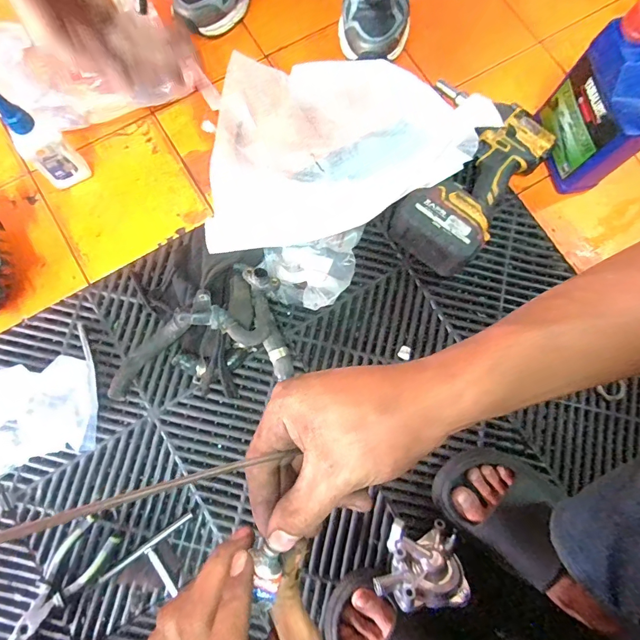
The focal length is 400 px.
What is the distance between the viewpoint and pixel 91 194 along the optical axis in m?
0.58

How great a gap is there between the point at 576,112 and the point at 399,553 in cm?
60.5

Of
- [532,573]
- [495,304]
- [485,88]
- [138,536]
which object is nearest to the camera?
[532,573]

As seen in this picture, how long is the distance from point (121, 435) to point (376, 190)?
1.622 ft

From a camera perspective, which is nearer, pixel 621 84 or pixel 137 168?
pixel 621 84

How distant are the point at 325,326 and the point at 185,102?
41.5cm

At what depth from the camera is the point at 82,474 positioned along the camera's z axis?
19.75 inches

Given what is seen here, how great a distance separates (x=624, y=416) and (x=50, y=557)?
0.77 metres

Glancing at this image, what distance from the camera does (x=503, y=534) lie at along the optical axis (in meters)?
0.45

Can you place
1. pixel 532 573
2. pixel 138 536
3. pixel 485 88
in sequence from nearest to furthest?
pixel 532 573, pixel 138 536, pixel 485 88

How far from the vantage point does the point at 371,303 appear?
564mm

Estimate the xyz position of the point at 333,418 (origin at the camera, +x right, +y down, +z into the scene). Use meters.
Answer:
(0.007, 0.049, 0.197)

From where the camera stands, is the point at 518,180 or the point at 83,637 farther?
the point at 518,180

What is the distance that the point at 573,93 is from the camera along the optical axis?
0.54 meters

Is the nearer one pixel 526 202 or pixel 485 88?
pixel 526 202

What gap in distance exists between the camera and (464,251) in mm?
496

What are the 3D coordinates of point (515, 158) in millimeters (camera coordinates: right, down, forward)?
(273, -225, 565)

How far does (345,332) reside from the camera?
0.56m

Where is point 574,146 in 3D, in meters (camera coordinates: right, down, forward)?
(0.346, -0.235, 0.551)

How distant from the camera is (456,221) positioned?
20.08 inches

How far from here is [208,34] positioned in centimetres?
62.5

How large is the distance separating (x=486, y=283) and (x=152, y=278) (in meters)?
0.48

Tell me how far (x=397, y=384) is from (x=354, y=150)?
0.48 meters
